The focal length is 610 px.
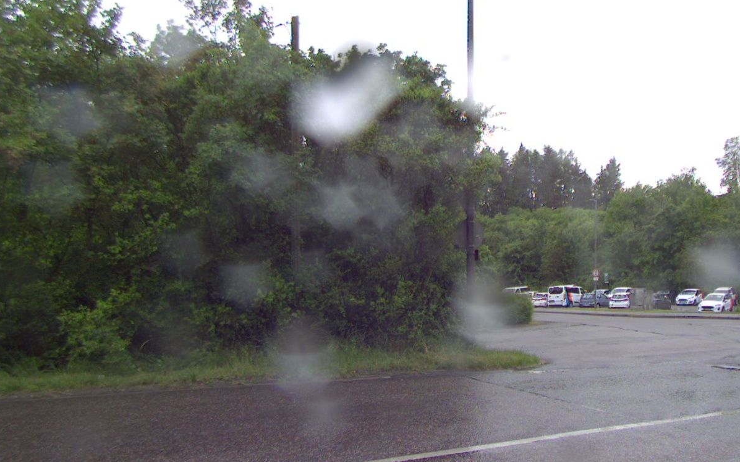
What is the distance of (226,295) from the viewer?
490 inches

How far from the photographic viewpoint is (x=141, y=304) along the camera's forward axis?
10394 mm

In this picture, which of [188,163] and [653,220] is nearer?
[188,163]

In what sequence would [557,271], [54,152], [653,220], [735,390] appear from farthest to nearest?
[557,271] > [653,220] > [54,152] > [735,390]

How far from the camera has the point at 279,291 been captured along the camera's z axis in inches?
401

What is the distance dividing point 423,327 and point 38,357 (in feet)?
21.3

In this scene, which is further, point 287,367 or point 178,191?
point 178,191

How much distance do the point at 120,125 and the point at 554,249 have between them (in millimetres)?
67682

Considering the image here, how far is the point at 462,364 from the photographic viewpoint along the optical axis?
10549 millimetres

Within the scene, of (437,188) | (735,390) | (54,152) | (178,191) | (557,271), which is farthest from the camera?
(557,271)

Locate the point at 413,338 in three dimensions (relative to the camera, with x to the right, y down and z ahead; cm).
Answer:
(83, 193, 1128)

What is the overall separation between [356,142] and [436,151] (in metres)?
1.42

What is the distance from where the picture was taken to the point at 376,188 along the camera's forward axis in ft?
38.9

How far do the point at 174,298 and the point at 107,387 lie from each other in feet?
14.4

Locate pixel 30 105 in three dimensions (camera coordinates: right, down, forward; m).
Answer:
(-4.75, -1.67, 9.19)

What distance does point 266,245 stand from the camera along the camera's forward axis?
11856 mm

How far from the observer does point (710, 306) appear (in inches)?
1434

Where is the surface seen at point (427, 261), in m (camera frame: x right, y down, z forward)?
(1.10, 0.56, 11.49)

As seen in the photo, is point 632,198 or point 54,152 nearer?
point 54,152

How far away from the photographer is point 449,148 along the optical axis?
11.4 metres

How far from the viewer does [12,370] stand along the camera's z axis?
352 inches

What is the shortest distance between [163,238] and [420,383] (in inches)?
198

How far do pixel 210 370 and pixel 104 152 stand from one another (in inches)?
146
